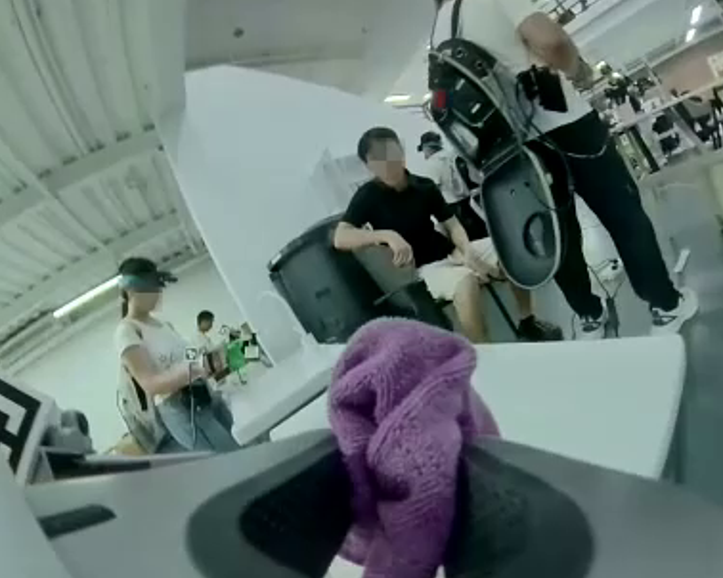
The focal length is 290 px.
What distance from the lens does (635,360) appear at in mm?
236

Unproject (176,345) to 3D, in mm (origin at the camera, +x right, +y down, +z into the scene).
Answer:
(-728, 222, 1042)

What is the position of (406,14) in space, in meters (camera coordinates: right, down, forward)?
(0.626, -4.548, 3.612)

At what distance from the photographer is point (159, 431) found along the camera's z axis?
0.91 metres

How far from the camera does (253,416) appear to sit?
2.600 feet

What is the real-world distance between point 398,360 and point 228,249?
1.81 m

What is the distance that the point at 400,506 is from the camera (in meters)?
0.07

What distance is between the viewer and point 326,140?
2745 millimetres

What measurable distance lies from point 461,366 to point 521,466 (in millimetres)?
38

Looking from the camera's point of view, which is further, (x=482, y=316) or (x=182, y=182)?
(x=182, y=182)

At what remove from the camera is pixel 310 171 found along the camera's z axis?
100.41 inches

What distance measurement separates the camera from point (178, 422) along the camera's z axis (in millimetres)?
931

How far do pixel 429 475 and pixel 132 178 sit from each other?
306.8 centimetres

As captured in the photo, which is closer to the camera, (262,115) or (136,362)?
(136,362)

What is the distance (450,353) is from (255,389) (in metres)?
1.20

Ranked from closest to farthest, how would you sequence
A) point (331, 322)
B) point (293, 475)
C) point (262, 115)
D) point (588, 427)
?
point (293, 475) < point (588, 427) < point (331, 322) < point (262, 115)

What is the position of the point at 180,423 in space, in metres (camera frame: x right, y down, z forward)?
(-0.669, 0.491, 0.931)

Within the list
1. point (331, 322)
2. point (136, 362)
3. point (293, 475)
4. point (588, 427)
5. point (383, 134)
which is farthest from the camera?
point (331, 322)

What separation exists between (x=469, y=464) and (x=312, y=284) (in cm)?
143.1

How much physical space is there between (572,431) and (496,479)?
0.845 feet

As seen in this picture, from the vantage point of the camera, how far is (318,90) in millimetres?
2891

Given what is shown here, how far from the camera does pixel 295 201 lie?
237.9cm

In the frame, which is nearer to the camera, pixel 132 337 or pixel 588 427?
pixel 588 427
